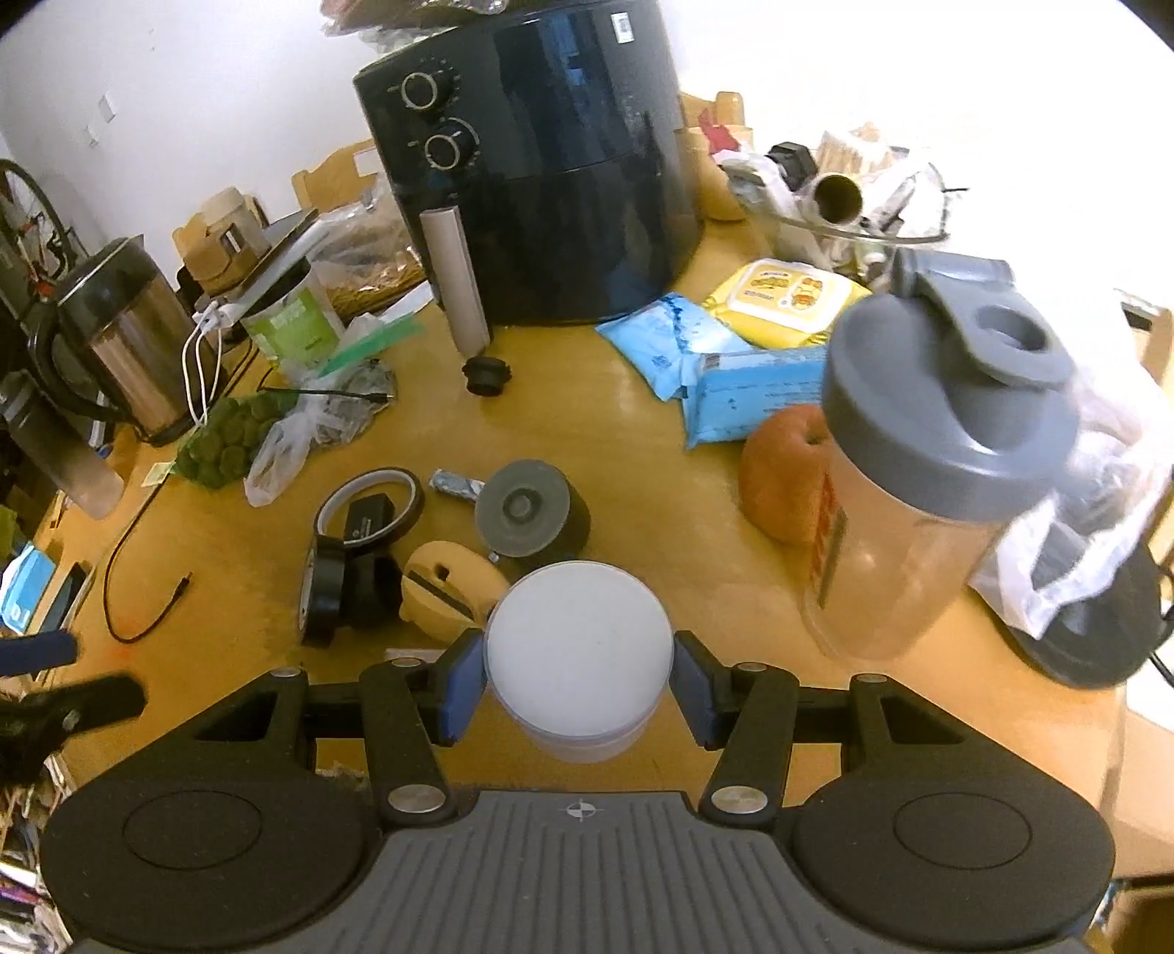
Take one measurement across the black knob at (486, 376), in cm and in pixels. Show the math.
True size: about 3.7 cm
Edge pixels: (464, 376), (511, 376)
Size in pixels = 511 - 464 = 47 px
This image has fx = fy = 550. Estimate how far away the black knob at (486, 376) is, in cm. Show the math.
Distance = focal length * true size / size in pixels = 550 * 3.7 / 47 = 43.3 cm
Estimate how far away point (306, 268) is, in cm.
48.2
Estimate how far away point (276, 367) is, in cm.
52.1
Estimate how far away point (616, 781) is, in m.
0.248
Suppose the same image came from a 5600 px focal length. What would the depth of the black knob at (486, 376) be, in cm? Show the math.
Distance = focal length * true size / size in pixels = 5600 * 3.7 / 47 = 440.9 cm
